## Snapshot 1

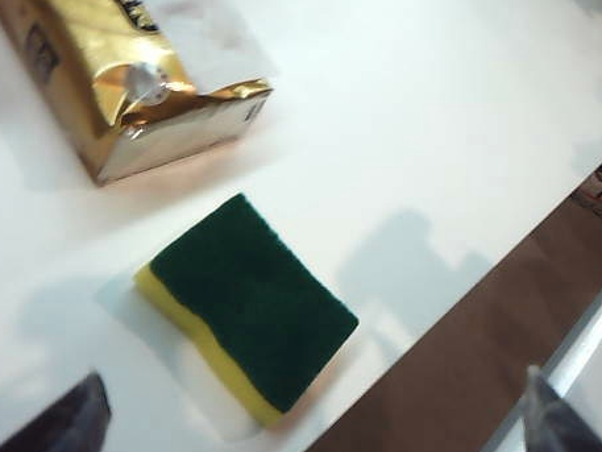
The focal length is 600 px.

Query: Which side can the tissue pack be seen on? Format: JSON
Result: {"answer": "left"}
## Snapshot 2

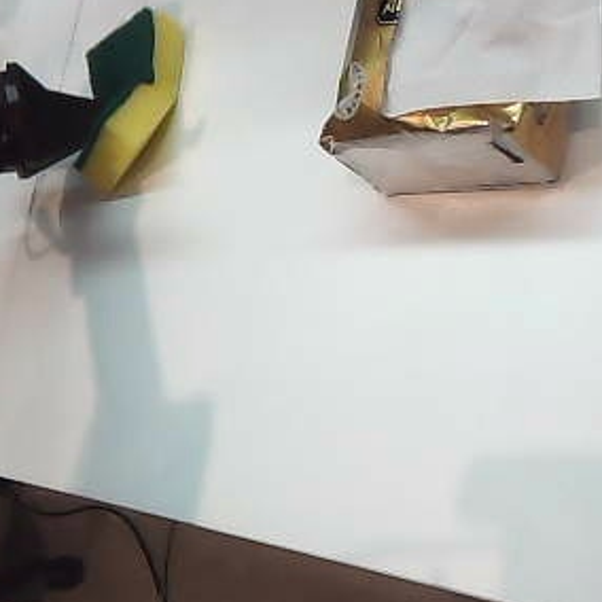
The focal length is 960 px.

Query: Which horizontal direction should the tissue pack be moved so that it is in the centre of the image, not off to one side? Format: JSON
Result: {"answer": "left"}
